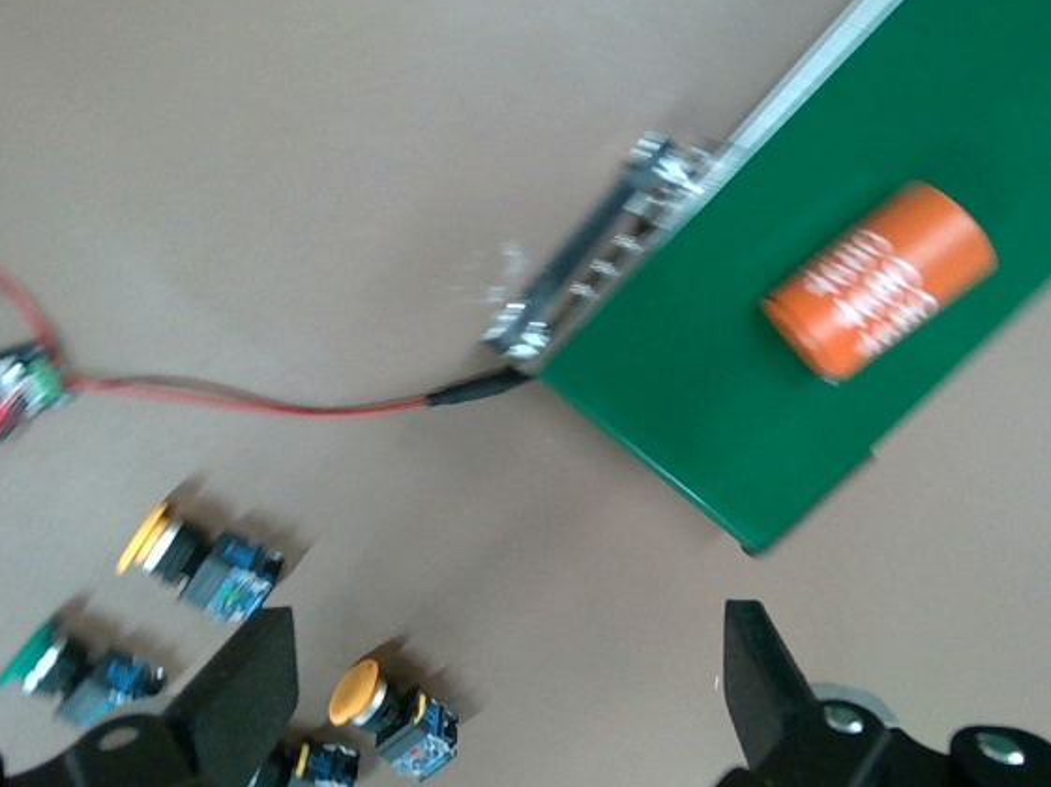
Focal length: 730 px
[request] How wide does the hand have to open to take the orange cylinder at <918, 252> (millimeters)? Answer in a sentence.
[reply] The estimated width of the orange cylinder at <918, 252> is 48 mm.
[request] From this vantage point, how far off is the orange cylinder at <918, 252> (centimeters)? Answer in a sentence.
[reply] The orange cylinder at <918, 252> sits 29.2 cm from the camera.
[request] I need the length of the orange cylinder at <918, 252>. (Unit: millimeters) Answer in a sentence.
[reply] The maximum extent of the orange cylinder at <918, 252> is roughly 86 mm.
